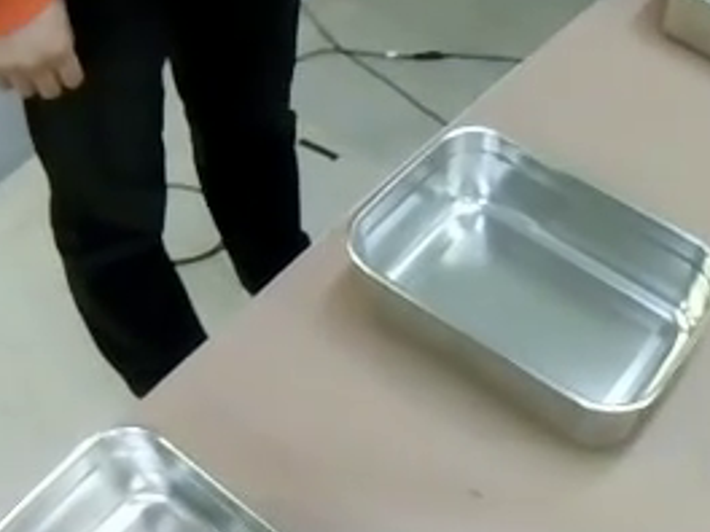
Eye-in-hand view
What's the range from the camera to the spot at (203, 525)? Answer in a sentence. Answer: That's 45.5 cm.
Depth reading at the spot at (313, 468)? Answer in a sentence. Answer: It's about 48.9 cm away.
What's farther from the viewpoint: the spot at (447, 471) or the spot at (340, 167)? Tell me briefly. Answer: Farther: the spot at (340, 167)
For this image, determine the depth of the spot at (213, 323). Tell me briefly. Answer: Looks like 167.4 cm.
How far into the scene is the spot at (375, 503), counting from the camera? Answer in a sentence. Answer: The spot at (375, 503) sits about 47.6 cm away.
